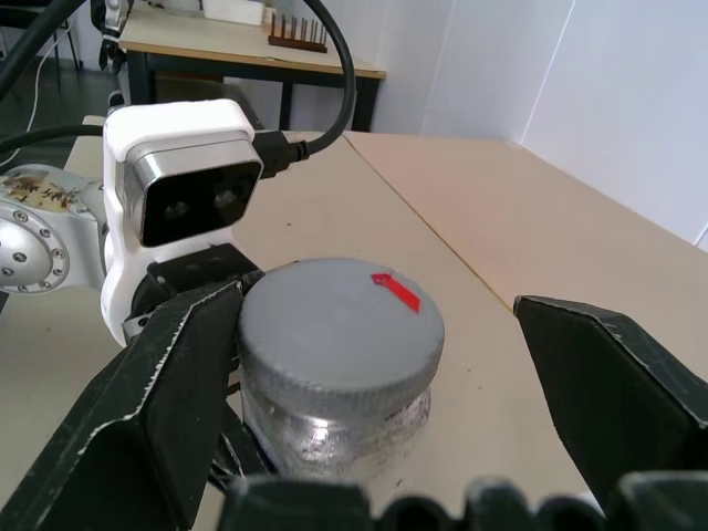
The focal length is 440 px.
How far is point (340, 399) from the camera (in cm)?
8.2
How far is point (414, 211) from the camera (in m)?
0.543
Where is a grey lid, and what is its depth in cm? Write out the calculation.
Location: (342, 321)
Endpoints: (240, 339), (444, 339)
Apparent span = 444 - 240 = 204 px
True span: about 4.4 cm
Depth = focal length * true span / apparent span = 440 * 4.4 / 204 = 9.5 cm
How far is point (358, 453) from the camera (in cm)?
9.3
